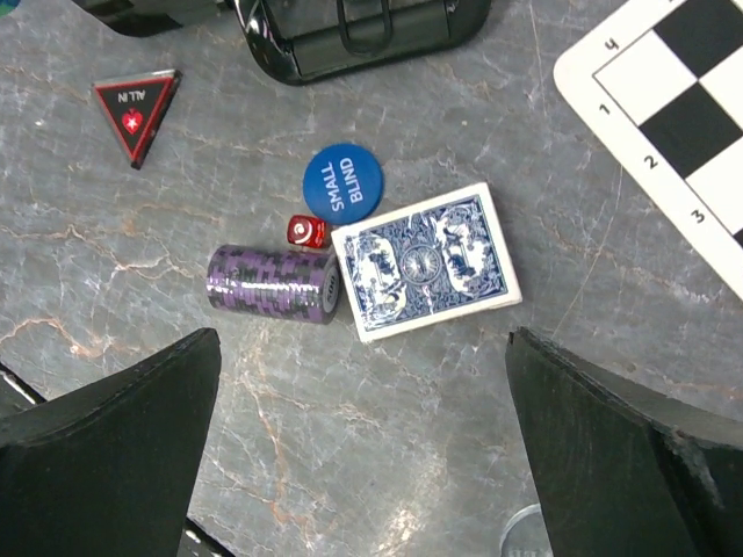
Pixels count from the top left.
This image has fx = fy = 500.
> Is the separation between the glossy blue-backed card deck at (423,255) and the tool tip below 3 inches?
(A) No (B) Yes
A
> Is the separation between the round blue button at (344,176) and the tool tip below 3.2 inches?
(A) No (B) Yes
A
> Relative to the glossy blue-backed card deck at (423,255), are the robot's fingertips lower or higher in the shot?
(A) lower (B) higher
A
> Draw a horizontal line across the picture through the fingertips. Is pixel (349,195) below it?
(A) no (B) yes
A
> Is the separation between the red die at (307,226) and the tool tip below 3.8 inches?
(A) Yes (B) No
B
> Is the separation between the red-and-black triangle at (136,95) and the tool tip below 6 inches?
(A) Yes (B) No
B
